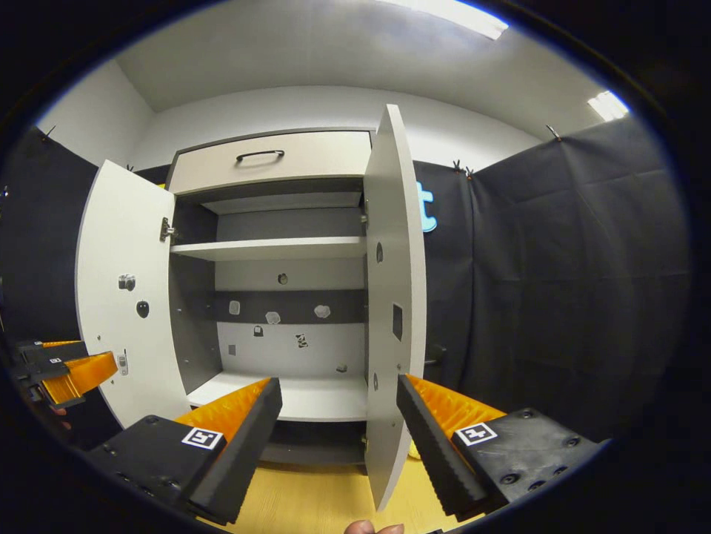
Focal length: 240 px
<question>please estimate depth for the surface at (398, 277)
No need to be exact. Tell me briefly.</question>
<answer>About 0.24 metres from the camera.</answer>
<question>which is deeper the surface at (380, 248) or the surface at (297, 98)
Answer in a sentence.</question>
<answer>The surface at (297, 98) is the more distant one.</answer>
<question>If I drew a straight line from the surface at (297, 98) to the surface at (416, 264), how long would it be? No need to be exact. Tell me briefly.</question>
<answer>Roughly 1.56 metres in a straight line.</answer>
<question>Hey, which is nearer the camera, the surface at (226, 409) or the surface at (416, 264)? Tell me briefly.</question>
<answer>The surface at (226, 409), I think.</answer>
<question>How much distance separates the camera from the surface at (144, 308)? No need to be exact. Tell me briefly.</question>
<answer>About 0.31 metres from the camera.</answer>
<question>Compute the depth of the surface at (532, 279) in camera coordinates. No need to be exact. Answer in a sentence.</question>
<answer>It's roughly 0.76 metres from the lens.</answer>
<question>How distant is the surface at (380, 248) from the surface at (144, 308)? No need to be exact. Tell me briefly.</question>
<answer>0.45 metres</answer>
